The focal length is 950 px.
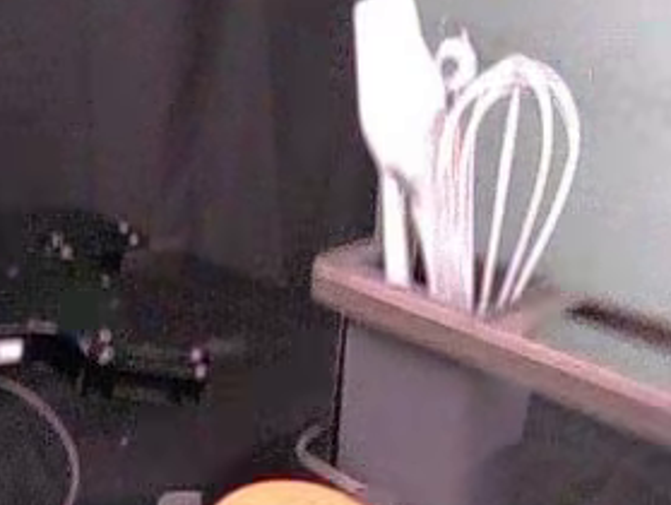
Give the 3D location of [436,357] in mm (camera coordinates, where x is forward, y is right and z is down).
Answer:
(342, 34, 36)

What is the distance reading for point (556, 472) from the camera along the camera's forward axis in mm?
526

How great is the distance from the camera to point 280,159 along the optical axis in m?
1.008

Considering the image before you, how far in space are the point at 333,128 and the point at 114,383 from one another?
0.611 meters

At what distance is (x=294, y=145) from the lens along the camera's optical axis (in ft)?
3.284

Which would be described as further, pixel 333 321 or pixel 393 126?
pixel 333 321

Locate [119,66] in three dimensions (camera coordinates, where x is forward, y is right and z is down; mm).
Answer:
(880, -207, -178)

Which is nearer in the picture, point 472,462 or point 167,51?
point 472,462

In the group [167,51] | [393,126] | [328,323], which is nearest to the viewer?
[393,126]

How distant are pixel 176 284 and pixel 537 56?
405mm

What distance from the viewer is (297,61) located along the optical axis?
3.185 ft

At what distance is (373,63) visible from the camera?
0.331 meters

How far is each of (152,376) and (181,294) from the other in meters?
0.326

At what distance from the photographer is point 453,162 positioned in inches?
13.36

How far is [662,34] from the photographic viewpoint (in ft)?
2.717

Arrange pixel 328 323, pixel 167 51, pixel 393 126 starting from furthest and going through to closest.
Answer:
1. pixel 167 51
2. pixel 328 323
3. pixel 393 126

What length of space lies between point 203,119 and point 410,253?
0.621 metres

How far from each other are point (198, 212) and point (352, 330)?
645mm

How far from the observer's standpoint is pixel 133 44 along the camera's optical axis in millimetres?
880

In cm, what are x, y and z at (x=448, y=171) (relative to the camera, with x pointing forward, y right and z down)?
(33.7, 3.9, -2.9)

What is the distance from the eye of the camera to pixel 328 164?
3.289 feet

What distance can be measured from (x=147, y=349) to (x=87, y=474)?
11.7cm

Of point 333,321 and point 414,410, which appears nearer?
point 414,410
